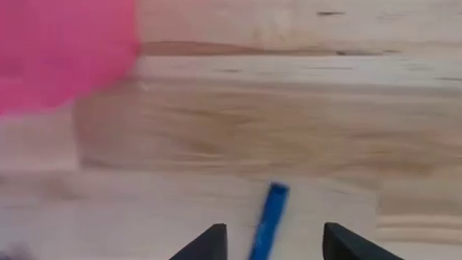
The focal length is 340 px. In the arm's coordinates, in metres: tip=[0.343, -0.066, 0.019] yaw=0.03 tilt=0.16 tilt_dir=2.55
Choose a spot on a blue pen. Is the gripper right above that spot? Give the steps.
Blue pen: pixel (257, 251)
Where the gripper would land: (281, 208)
Error right in the picture ~ -0.010 m
Error up in the picture ~ -0.019 m
Picture right, in the arm's axes = (cos(yaw), sin(yaw)) = (cos(0.03), sin(0.03)) = (1.000, 0.030)
Picture up, in the arm's axes = (-sin(yaw), cos(yaw)) = (-0.030, 1.000)
Move = error right * picture right + error up * picture up = -0.010 * (1.000, 0.030) + (-0.019) * (-0.030, 1.000) = (-0.009, -0.019) m
Target = tip + move = (0.343, -0.066) + (-0.009, -0.019) = (0.334, -0.085) m
Length of the move = sqrt((-0.009)**2 + (-0.019)**2) = 0.021 m
Lined up (within 0.02 m)? 0.021 >= 0.02, so no
